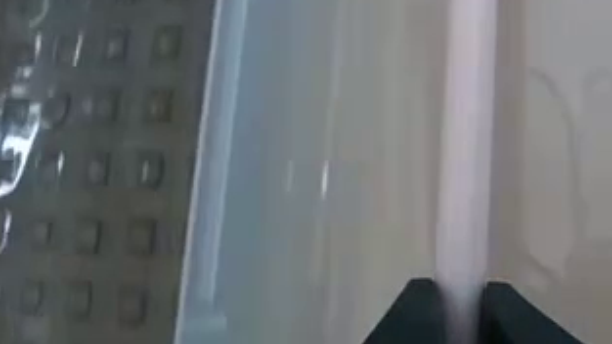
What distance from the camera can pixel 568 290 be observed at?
116 mm

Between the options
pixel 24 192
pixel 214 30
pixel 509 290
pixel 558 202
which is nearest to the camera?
pixel 509 290

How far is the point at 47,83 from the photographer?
7.56 inches

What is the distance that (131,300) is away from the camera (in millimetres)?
162

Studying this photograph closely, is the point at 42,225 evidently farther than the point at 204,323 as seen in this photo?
Yes

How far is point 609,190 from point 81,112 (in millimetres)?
137

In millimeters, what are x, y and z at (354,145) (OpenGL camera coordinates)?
(11, 6, -144)

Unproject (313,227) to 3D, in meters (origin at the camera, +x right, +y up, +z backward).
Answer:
(0.002, -0.013, -0.144)

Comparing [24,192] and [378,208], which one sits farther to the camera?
[24,192]

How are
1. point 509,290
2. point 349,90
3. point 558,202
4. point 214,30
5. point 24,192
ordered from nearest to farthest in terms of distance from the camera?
point 509,290, point 558,202, point 349,90, point 214,30, point 24,192

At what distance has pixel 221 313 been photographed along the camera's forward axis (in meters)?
0.150

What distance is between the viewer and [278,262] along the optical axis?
146 millimetres

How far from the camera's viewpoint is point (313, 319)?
0.139 m

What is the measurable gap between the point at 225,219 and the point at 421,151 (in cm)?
5.0

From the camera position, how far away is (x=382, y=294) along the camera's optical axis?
0.133 m

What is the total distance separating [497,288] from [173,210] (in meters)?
0.091

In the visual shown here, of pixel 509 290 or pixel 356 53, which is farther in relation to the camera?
pixel 356 53

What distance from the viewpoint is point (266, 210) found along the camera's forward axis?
0.494 feet

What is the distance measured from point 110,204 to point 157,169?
0.053ft

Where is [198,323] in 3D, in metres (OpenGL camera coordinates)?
(-0.024, -0.036, -0.152)

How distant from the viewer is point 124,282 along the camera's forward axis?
164 millimetres

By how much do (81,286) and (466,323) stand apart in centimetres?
11.8

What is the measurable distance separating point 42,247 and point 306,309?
8.1 centimetres
